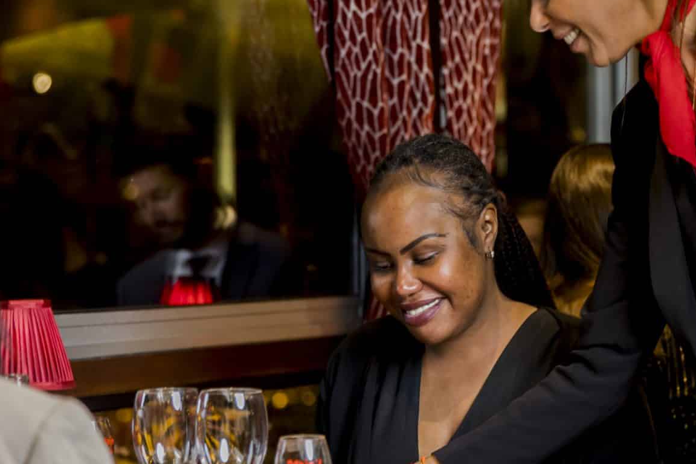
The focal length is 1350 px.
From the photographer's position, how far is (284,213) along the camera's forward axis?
4.39m

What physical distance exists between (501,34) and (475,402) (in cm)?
230

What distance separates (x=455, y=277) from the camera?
7.41ft

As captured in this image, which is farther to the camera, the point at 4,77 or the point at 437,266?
the point at 4,77

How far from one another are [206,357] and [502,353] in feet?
5.12

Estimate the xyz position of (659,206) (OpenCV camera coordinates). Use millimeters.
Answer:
(441, -37, 1902)

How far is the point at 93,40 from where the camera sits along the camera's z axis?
14.2 feet

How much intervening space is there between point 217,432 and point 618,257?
0.77m

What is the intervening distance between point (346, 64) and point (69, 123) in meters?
0.90

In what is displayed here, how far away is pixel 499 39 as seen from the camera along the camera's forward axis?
4155 millimetres

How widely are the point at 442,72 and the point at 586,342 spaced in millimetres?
1983

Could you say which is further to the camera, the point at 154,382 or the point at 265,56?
the point at 265,56

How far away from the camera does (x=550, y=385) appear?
2.10m

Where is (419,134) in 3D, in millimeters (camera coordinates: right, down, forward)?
(197, -267, 3717)

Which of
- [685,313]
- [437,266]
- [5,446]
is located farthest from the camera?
[437,266]

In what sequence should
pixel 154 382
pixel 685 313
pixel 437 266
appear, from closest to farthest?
pixel 685 313 < pixel 437 266 < pixel 154 382

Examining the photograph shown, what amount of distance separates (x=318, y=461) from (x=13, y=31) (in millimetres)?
2369

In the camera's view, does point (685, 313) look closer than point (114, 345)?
Yes

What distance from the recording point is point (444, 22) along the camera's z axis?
156 inches

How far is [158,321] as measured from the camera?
12.1ft

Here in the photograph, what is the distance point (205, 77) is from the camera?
174 inches

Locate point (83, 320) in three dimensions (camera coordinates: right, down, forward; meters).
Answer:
(-0.66, 0.22, 3.43)

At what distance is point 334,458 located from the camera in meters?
2.34
